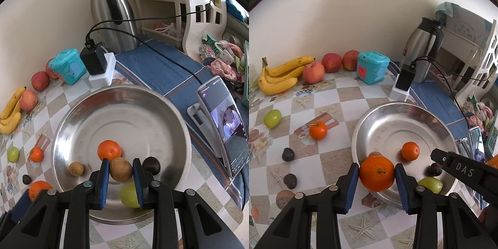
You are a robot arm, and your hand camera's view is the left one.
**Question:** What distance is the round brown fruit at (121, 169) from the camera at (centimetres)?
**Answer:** 10.7 centimetres

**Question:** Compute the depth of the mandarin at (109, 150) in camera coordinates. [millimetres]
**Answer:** 168 millimetres

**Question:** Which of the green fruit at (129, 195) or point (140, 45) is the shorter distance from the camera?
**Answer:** the green fruit at (129, 195)

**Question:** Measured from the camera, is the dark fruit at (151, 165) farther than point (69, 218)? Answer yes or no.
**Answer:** yes

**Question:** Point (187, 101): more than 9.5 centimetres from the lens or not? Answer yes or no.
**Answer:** yes

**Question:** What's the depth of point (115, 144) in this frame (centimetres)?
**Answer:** 17.3 centimetres

